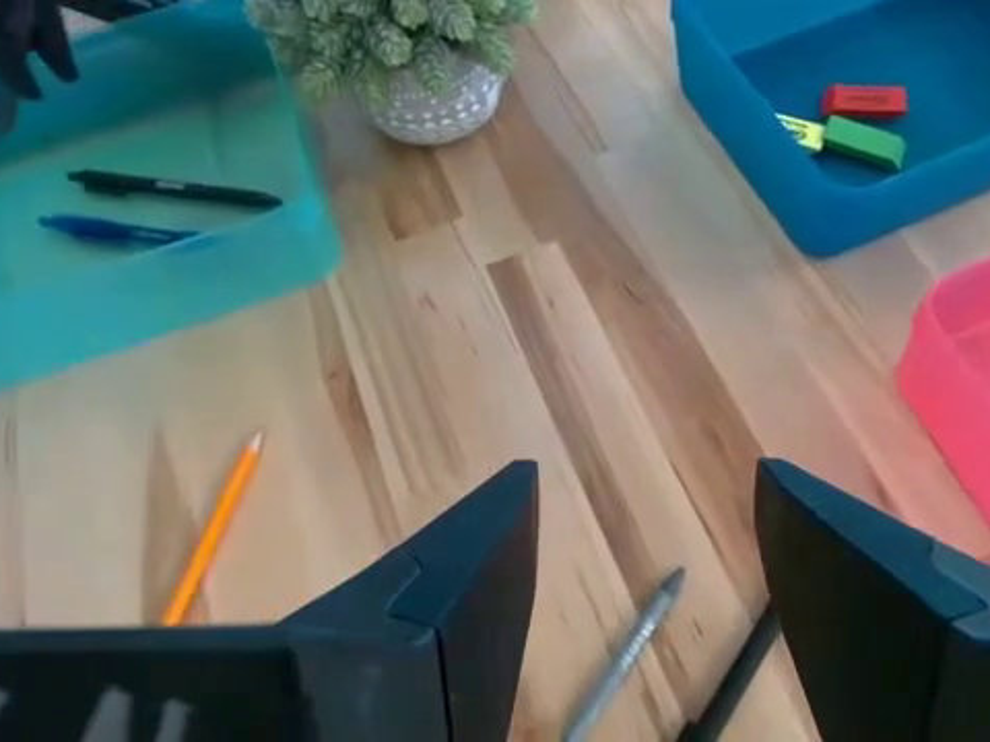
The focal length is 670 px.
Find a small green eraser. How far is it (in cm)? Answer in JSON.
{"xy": [865, 143], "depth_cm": 39.7}
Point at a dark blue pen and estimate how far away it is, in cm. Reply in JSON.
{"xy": [87, 227], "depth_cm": 39.8}
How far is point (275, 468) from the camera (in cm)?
33.5
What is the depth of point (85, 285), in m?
0.32
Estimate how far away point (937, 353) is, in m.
0.29
